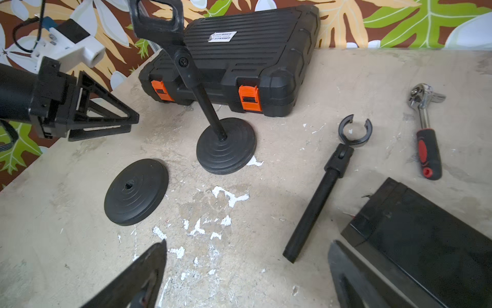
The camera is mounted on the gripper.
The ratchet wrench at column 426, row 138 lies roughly 278 mm from the fingertips.
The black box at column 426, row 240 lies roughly 165 mm from the fingertips.
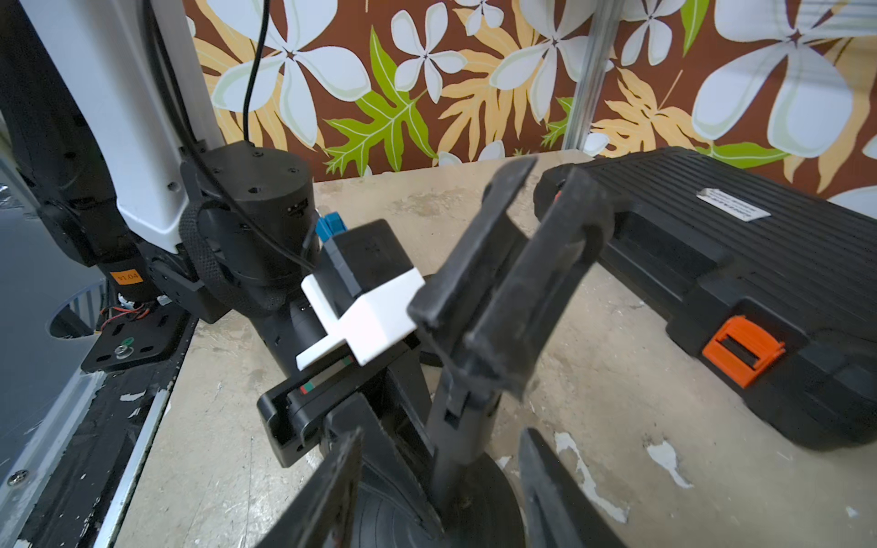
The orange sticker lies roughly 383 mm from the fingertips.
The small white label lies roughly 444 mm from the fingertips.
